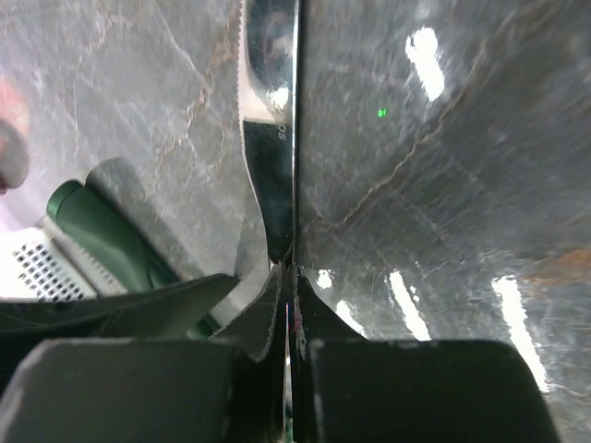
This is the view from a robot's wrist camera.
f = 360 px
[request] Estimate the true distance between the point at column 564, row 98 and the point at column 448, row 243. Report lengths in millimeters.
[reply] 45 millimeters
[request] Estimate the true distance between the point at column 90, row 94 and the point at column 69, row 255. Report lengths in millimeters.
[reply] 434 millimeters
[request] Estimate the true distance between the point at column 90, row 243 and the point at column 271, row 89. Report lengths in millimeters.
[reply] 220 millimeters
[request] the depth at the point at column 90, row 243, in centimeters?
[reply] 26.2 centimeters
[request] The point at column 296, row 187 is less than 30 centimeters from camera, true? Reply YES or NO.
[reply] YES
